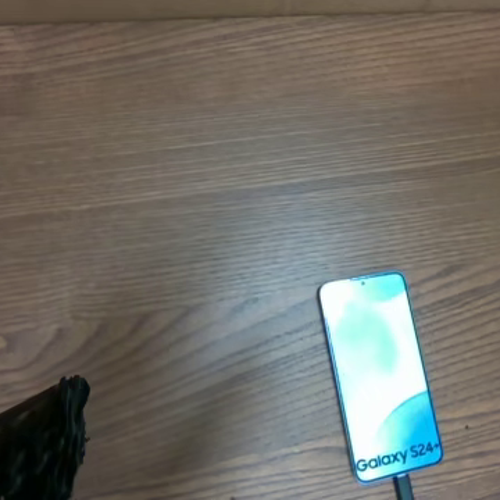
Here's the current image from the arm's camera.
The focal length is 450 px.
how much sideways and how much vertical for the gripper to target the phone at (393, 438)
Give it in centimeters.
=> Right 7.1 cm, then down 21.7 cm.
How far must you still advance to be level with the phone? Give it in centimeters.
=> 18.3 cm.
